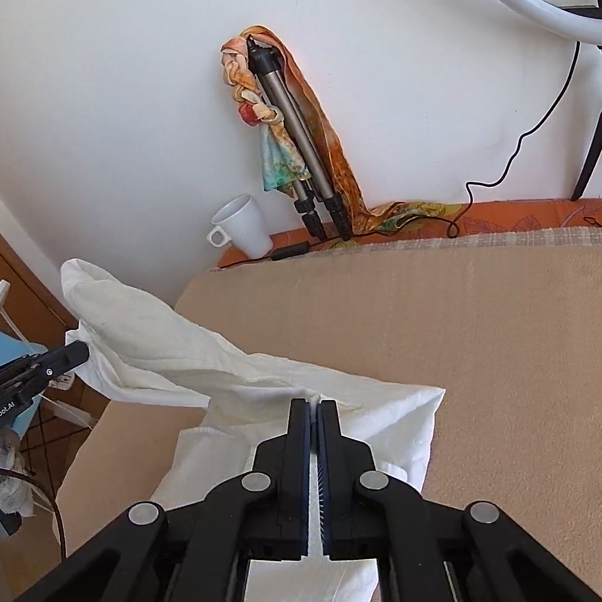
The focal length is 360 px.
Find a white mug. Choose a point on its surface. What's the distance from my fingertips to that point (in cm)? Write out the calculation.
Where the fingertips would meet: at (309, 416), depth ≈ 12.9 cm
White mug: at (238, 223), depth ≈ 56.3 cm
Ahead = object depth - fingertip depth = 56.3 - 12.9 = 43.4 cm
Right of the fingertips ≈ -11.1 cm
Down from the fingertips ≈ -18.9 cm
Total distance = sqrt(ahead^2 + right^2 + down^2) = sqrt(43.4^2 + (-11.1)^2 + (-18.9)^2) = 48.6 cm
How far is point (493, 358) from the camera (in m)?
0.265
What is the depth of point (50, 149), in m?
0.722
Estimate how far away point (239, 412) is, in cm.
14.6
